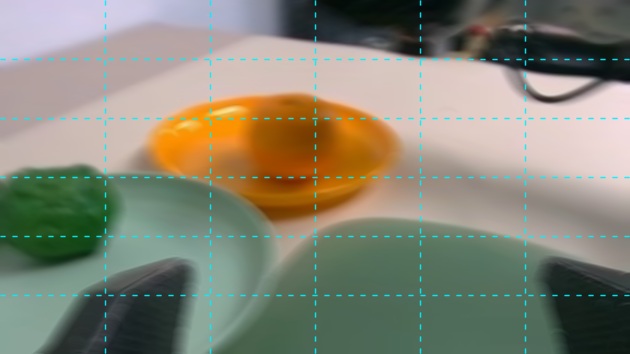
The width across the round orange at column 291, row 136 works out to 72 mm.
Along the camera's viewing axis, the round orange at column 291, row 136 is 357 mm out.
